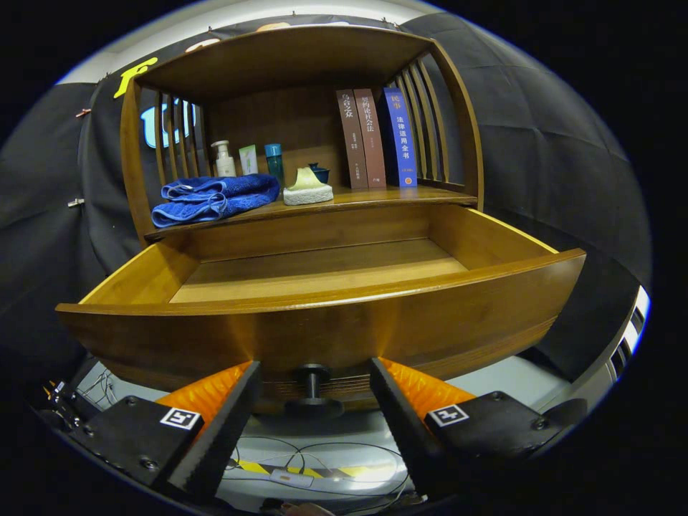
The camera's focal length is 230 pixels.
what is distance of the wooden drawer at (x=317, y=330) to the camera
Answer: 11.4 centimetres.
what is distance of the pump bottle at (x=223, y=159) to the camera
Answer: 45.9 centimetres.
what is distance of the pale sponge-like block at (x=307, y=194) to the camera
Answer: 30.8 centimetres.
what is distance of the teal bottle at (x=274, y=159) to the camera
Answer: 48.1 centimetres.
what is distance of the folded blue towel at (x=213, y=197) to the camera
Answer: 28.9 centimetres.
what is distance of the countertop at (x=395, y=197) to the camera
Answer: 32.2 centimetres.
